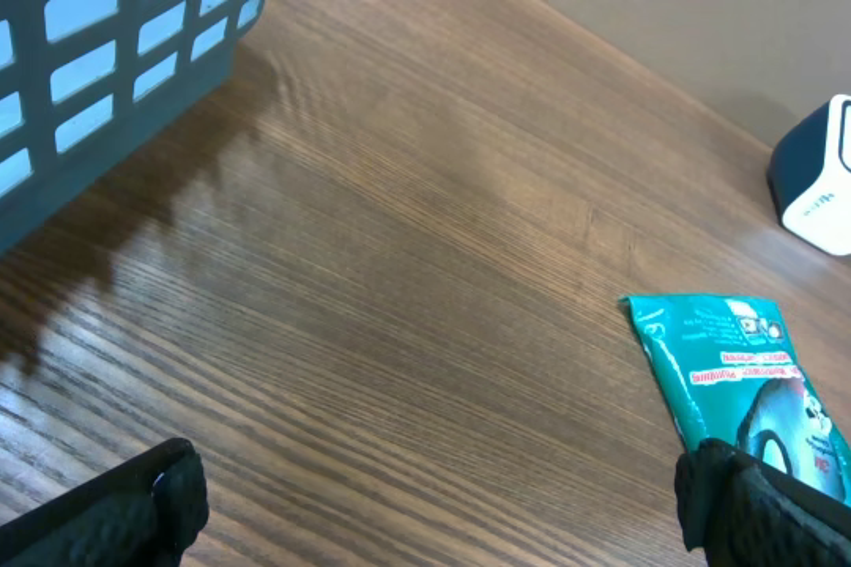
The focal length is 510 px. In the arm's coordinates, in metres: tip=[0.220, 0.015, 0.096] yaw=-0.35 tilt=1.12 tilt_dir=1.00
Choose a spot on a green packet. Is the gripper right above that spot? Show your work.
Green packet: pixel (736, 386)
Going straight down, the gripper lands at: (317, 548)
Gap right in the picture ≈ 0.222 m
Gap up in the picture ≈ 0.094 m
Picture right, in the arm's axes = (cos(yaw), sin(yaw)) = (cos(-0.35), sin(-0.35)) = (0.939, -0.343)
Picture up, in the arm's axes = (-sin(yaw), cos(yaw)) = (0.343, 0.939)
Move = gap right × picture right + gap up × picture up = 0.222 × (0.939, -0.343) + 0.094 × (0.343, 0.939) = (0.241, 0.012) m
Goal = tip + move = (0.220, 0.015) + (0.241, 0.012) = (0.461, 0.027) m
Length of the move = √(0.241² + 0.012²) = 0.241 m
Lined up (within 0.02 m)? 0.241 ≥ 0.02, so no
